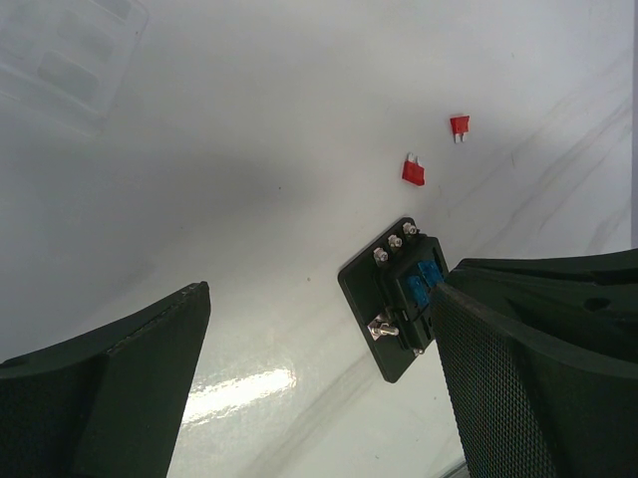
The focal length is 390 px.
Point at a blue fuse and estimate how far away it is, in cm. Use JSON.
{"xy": [415, 284], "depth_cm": 22.7}
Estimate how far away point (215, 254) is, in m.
0.18
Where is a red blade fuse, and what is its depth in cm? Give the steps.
Location: (460, 121)
Opposite edges: (460, 116), (460, 141)
Apparent size = 141 − 116 = 25 px
True size ≈ 1.9 cm
Depth = focal length × true size ÷ apparent size = 390 × 1.9 ÷ 25 = 29.6 cm
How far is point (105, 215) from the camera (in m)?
0.15
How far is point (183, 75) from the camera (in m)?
0.17
